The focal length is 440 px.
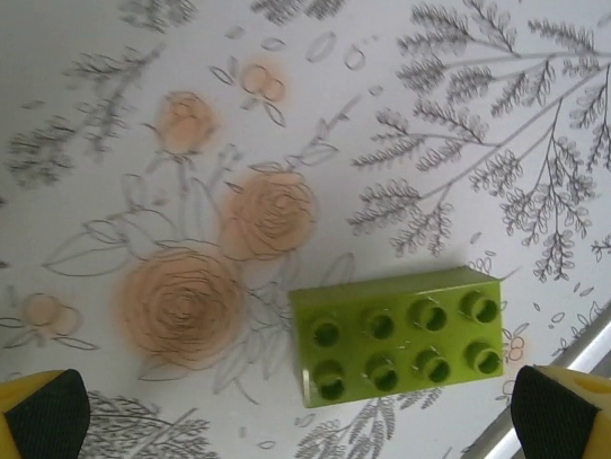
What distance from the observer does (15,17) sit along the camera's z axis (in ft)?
0.40

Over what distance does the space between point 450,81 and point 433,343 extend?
0.08 meters

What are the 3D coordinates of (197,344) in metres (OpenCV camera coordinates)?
(-0.035, 0.037, 0.142)

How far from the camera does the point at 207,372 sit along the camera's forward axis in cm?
14.3

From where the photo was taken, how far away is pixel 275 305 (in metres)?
0.14

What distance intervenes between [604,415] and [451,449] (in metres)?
0.10

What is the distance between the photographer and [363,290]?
137 millimetres

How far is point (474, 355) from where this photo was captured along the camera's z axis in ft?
0.43

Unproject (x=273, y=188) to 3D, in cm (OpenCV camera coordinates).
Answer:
(-1.0, -1.3, 14.0)

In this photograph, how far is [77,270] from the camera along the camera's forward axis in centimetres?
13.3

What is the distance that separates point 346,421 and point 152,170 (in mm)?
106

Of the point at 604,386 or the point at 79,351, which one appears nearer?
the point at 604,386

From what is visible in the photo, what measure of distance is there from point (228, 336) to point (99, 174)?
0.07m

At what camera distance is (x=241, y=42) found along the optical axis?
0.438ft

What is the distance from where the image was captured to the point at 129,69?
129 mm

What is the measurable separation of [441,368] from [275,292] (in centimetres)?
5.6

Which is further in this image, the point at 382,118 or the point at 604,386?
the point at 382,118

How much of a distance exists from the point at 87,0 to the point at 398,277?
5.04 inches

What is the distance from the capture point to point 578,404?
0.07 meters

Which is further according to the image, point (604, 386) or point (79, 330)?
point (79, 330)

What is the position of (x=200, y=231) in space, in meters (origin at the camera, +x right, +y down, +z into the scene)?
(-0.033, 0.001, 0.138)
